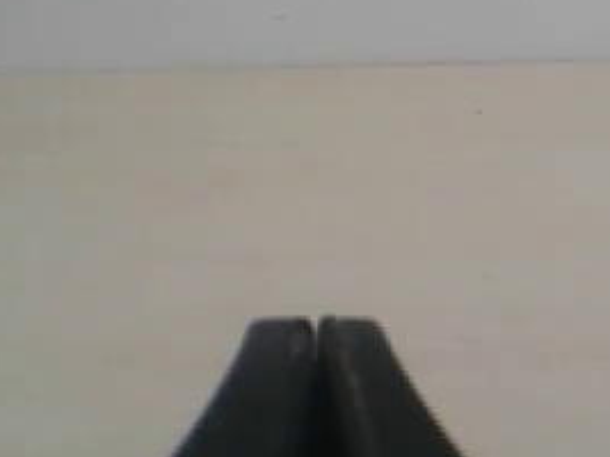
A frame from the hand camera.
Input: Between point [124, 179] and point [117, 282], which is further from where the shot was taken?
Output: Point [124, 179].
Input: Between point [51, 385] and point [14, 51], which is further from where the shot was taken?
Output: Point [14, 51].
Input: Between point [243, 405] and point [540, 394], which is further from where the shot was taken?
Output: Point [540, 394].
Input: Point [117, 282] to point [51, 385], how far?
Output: About 6.7 centimetres.
